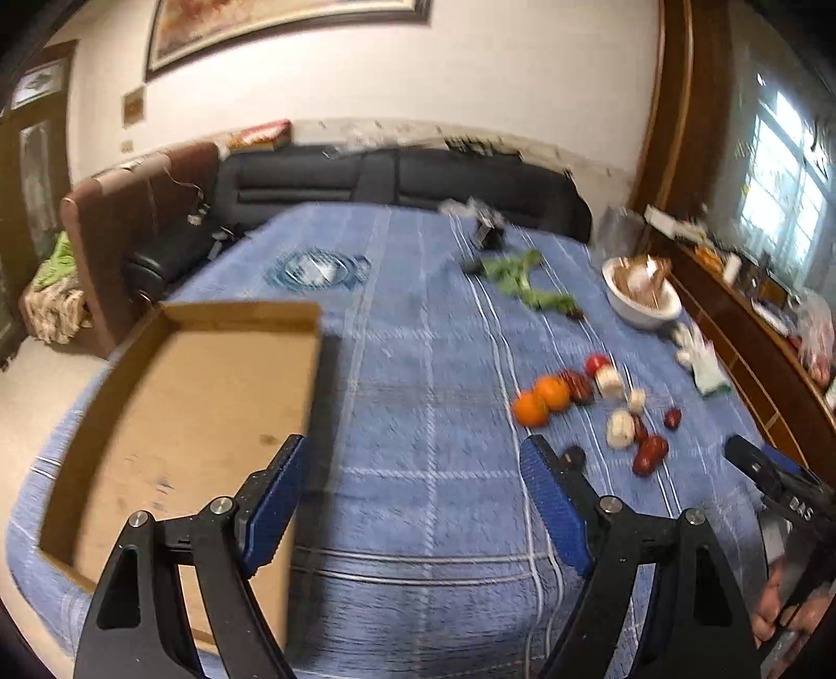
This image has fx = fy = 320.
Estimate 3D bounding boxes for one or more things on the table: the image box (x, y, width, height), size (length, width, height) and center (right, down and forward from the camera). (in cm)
- orange fruit: [512, 391, 37, 36]; [2.8, 2.4, 2.2]; [9.7, 6.3, 26.2] cm

